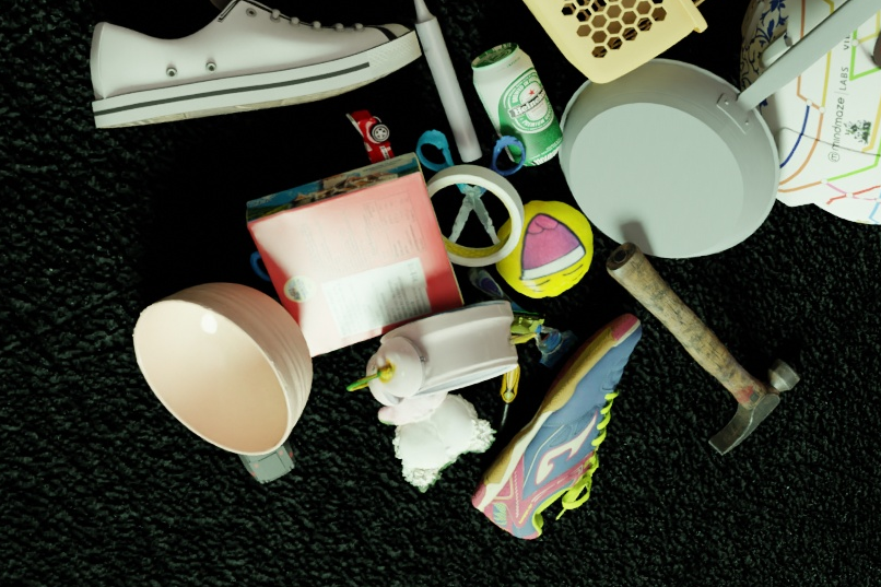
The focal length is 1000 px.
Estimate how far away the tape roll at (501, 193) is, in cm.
87.5
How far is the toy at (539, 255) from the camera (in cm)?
92.8
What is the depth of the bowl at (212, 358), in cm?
81.1
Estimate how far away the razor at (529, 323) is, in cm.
95.2
